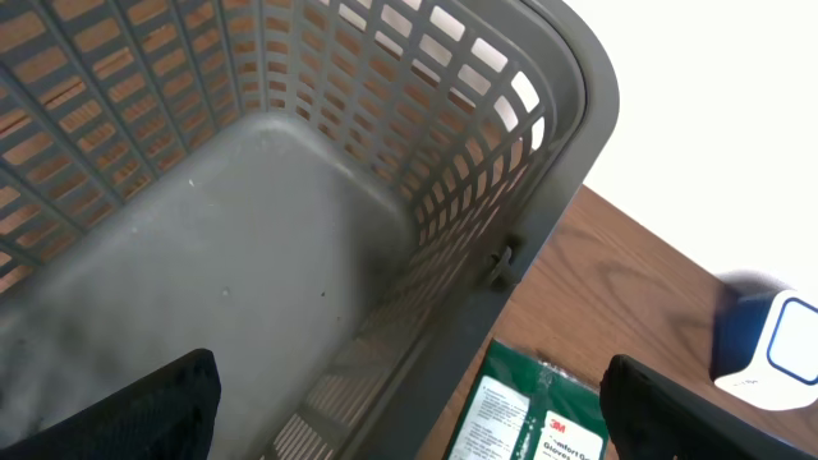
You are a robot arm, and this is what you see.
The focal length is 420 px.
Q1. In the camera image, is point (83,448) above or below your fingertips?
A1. below

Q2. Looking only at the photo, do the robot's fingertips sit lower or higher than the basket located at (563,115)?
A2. lower

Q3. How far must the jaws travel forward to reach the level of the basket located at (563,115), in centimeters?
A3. 17.0

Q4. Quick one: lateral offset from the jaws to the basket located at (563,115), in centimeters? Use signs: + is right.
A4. 8.6

